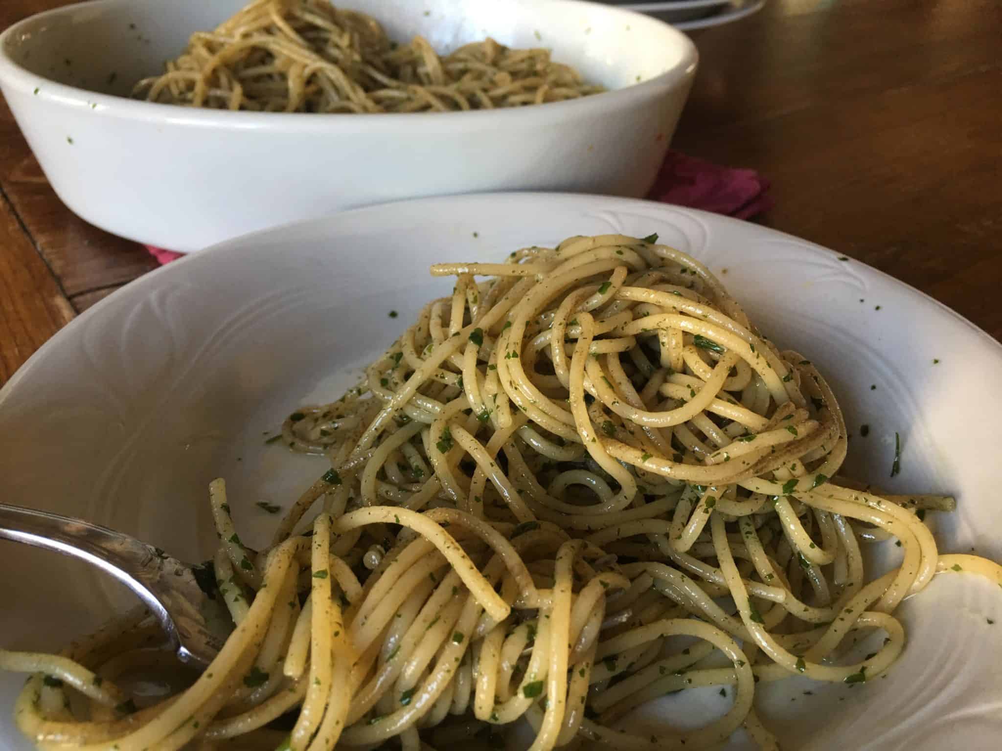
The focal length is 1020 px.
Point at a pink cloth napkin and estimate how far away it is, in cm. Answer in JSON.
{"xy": [677, 191], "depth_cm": 41.1}
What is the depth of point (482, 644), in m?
0.245
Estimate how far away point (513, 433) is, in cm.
28.4
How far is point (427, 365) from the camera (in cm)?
29.2
